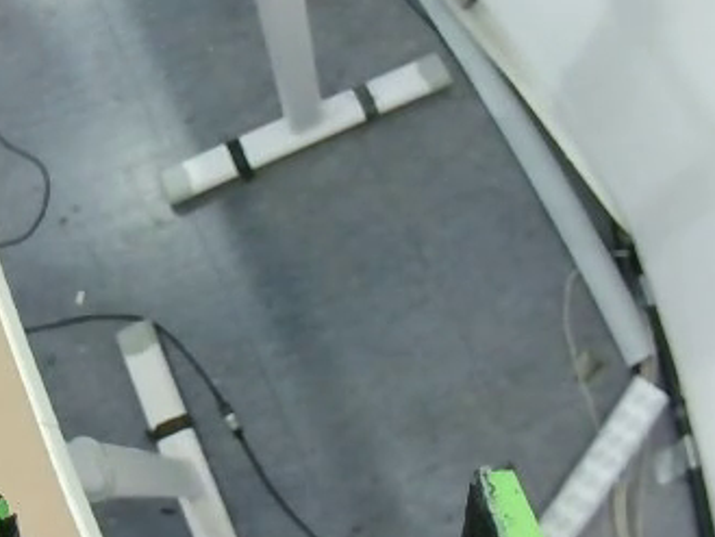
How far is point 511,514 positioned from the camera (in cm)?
12.0

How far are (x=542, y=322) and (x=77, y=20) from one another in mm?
962

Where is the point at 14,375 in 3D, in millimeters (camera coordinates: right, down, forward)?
(-144, 45, 306)

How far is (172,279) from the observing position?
44.82 inches

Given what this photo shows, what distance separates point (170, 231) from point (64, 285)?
19.2cm

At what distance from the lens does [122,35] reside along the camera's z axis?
1305mm

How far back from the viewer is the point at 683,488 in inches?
32.70

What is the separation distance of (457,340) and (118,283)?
514mm

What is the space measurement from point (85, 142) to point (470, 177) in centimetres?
62.9

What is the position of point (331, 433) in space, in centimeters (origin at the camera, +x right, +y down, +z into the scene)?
(-3.3, 22.7, 106.2)

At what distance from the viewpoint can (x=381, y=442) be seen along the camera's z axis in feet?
3.46

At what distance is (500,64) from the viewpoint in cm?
112.5

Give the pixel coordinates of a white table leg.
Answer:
(274, 38)

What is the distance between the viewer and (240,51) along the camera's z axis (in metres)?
1.28

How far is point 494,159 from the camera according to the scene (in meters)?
1.17
